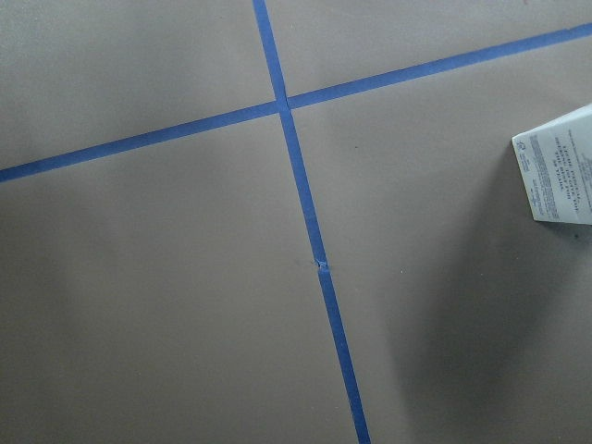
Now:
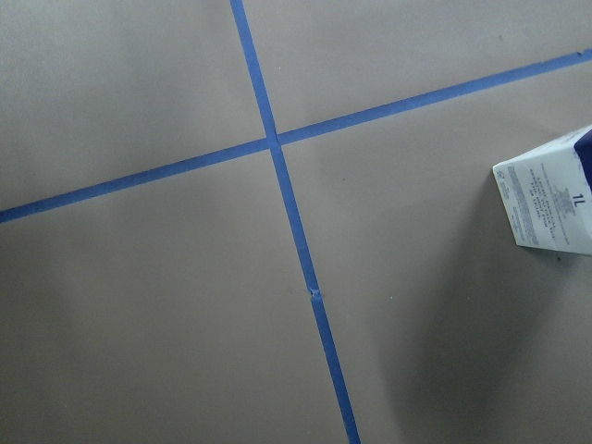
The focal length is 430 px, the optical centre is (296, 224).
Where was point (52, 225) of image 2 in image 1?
[48, 187]
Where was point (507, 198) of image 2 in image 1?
[526, 170]
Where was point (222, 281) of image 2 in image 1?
[226, 251]
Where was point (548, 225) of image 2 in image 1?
[571, 196]
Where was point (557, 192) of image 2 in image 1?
[585, 161]
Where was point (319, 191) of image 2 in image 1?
[330, 158]
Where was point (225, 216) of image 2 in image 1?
[230, 183]
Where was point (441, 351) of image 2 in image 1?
[451, 329]
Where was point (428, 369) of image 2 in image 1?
[437, 347]
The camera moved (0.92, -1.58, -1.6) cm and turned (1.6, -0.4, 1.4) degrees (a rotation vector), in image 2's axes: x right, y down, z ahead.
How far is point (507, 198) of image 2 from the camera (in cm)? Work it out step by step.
In image 1: (526, 170)
Lens distortion: small
Corrected for the turn = (526, 170) rotated by (-1.6, 0.4, -1.4) degrees = (528, 176)
Disparity in y = 176 - 198 = -22 px
Pixels from centre = 176 - 224 = -48 px
Depth = (focal length * move down - pixels from centre * move ahead) / disparity = (430 * (-1.58) - (-48) * (-1.6)) / (-22) = (-679.4 - 76.8) / (-22) = -756.2 / (-22) = 34.4 cm
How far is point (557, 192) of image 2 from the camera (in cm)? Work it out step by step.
In image 1: (585, 161)
Lens distortion: small
Corrected for the turn = (585, 161) rotated by (-1.6, 0.4, -1.4) degrees = (587, 166)
Disparity in x = 587 - 557 = 30 px
Pixels from centre = 587 - 296 = 291 px
Depth = (focal length * move right - pixels from centre * move ahead) / disparity = (430 * 0.92 - 291 * (-1.6)) / 30 = (395.6 - (-465.6)) / 30 = 861.2 / 30 = 28.7 cm
